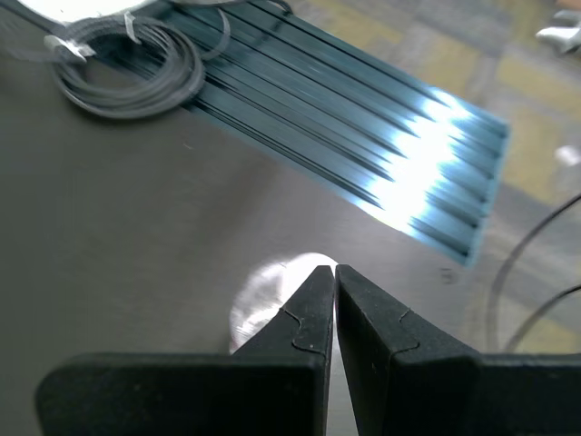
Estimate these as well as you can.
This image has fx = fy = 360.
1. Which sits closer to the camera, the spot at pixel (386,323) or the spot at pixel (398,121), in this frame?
The spot at pixel (386,323)
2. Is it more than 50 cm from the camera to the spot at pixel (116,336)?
No
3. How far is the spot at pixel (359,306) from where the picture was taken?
7.5 cm
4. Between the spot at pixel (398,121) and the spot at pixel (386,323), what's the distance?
43.7 cm
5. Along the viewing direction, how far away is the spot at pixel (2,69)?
37.4 cm
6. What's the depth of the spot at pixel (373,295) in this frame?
8.0 cm
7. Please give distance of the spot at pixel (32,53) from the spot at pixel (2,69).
3.4 cm
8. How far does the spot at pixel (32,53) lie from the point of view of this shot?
38.0 cm
